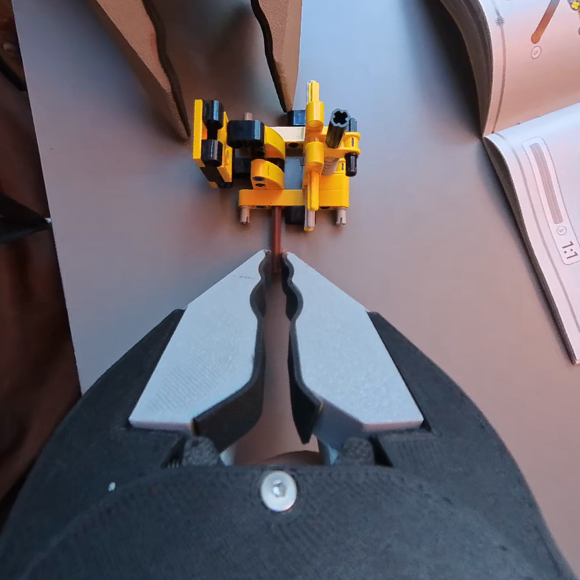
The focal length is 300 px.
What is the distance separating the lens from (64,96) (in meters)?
0.157

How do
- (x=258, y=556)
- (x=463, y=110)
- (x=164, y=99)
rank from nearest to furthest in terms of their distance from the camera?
(x=258, y=556) → (x=164, y=99) → (x=463, y=110)

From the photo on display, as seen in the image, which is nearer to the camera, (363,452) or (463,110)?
(363,452)

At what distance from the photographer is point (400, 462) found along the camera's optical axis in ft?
0.195

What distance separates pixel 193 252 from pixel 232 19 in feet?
0.418

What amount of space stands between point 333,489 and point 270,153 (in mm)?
130

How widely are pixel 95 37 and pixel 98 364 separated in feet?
0.580

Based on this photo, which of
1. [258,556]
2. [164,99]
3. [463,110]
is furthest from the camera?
[463,110]

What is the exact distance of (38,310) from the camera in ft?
0.602

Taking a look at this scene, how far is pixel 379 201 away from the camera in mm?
157

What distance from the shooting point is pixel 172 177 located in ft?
0.513

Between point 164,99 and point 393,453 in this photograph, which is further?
point 164,99

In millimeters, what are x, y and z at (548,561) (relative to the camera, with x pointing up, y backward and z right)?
(-41, -48, 39)

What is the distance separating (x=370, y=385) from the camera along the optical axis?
0.074 metres

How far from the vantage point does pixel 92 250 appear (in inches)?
6.11

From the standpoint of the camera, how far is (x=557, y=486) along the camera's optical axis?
0.501 feet

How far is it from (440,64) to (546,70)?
46 millimetres

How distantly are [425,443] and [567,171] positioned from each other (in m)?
0.164

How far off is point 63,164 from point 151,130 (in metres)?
0.051

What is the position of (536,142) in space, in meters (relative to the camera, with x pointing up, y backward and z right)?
(0.072, -0.151, 0.119)

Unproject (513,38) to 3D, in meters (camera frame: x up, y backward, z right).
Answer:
(0.110, -0.134, 0.097)

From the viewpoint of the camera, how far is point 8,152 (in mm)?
180
